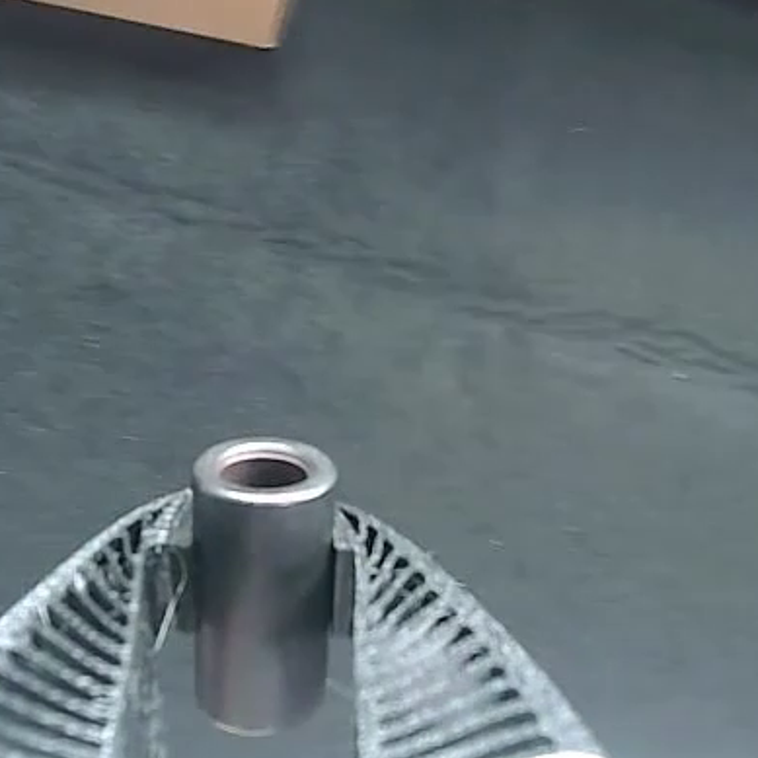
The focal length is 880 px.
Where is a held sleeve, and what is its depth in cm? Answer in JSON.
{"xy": [264, 603], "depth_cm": 12.1}
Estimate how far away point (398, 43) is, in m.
0.36
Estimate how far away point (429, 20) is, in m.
0.36
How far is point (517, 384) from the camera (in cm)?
33.4
